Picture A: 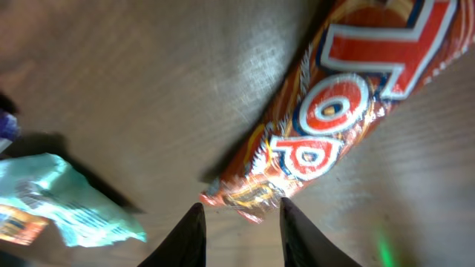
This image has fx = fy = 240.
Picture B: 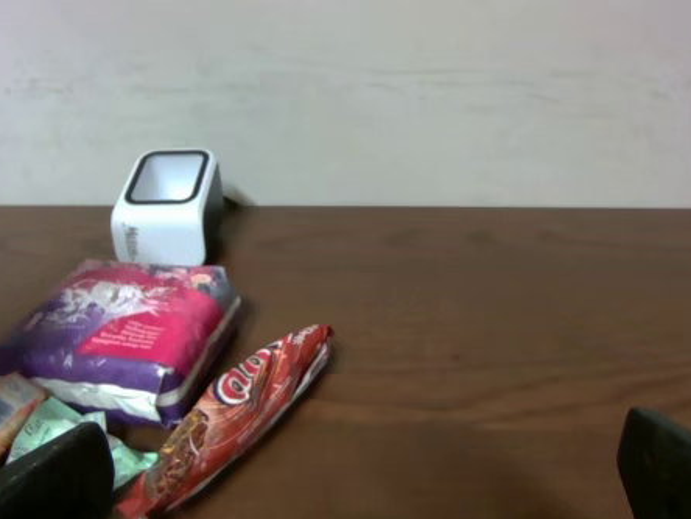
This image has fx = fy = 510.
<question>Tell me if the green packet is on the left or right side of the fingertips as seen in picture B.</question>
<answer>left</answer>
